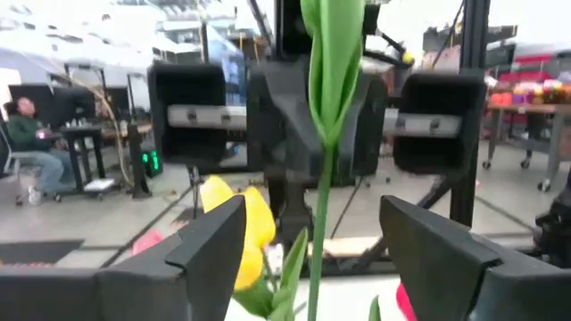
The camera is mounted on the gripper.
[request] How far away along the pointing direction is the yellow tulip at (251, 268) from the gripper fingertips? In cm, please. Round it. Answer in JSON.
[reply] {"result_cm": 7}
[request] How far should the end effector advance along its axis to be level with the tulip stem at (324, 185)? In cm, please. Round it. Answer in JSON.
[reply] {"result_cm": 1}
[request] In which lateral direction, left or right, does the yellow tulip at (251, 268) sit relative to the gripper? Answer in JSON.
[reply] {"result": "left"}
